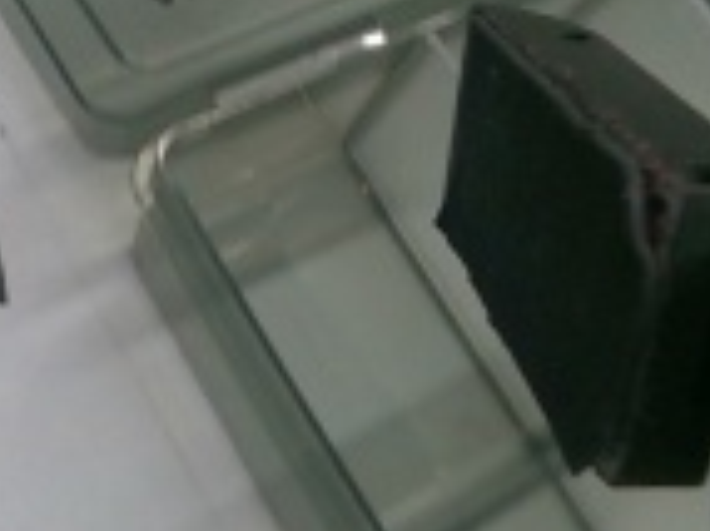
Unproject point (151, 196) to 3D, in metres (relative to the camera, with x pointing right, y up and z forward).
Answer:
(-0.028, 0.010, 0.148)

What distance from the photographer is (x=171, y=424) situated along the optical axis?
177 millimetres

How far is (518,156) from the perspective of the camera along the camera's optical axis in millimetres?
105

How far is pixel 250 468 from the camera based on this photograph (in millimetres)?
176

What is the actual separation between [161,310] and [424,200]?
0.162 feet

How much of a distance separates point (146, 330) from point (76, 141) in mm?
37

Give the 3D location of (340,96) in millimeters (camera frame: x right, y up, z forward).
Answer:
(-3, 30, 191)

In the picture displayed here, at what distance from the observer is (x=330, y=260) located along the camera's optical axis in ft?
0.639

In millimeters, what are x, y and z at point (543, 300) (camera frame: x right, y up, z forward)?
(17, -3, 104)

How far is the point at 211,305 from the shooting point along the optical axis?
0.147 m

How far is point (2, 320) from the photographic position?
17.2 centimetres

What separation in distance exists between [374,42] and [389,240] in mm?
44

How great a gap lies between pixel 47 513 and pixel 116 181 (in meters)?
0.058

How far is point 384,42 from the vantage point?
0.169 metres

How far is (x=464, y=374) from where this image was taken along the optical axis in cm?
19.6

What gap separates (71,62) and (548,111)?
0.332 ft

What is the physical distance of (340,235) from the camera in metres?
0.197
